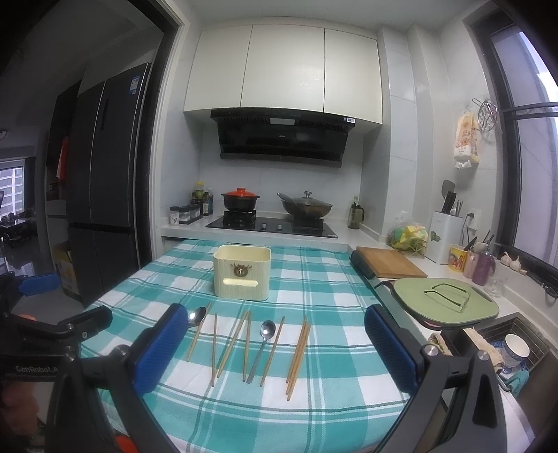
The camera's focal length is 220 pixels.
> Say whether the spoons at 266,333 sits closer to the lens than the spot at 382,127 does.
Yes
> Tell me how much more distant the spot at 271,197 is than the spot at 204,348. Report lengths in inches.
Approximately 47.5 inches
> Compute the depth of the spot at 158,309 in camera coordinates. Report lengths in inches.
Approximately 19.2 inches
